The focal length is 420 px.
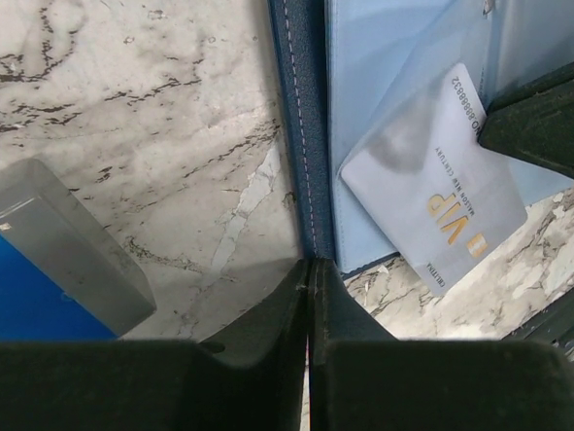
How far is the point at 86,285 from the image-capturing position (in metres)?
0.097

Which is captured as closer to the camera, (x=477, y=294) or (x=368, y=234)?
(x=368, y=234)

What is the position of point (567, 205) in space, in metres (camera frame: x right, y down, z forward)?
(0.158, -0.005, 0.221)

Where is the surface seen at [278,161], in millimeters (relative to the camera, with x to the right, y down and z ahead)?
(-2, -17, 131)

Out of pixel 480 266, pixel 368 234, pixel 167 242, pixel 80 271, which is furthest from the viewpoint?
pixel 480 266

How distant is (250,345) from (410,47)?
0.322ft

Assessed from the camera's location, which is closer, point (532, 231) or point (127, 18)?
point (127, 18)

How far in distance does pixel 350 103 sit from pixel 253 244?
0.054m

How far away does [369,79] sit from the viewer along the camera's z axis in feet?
0.399

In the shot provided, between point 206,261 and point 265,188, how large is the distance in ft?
0.095

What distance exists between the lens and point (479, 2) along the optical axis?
0.416 ft

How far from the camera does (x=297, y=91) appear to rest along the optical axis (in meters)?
0.117

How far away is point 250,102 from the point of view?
12.0 centimetres

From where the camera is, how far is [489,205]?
0.164 metres

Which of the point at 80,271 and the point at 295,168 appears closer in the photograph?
the point at 80,271

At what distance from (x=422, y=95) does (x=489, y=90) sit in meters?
0.031

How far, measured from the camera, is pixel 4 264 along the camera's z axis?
8.8cm

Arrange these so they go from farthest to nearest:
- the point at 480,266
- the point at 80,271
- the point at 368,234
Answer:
the point at 480,266 → the point at 368,234 → the point at 80,271

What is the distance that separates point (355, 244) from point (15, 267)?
0.323ft

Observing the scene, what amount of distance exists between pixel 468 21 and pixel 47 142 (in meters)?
0.124

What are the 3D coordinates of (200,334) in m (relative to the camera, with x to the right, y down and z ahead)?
(-0.028, 0.039, 0.143)

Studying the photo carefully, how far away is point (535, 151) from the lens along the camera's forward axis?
0.445ft

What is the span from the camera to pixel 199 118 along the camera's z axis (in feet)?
0.381
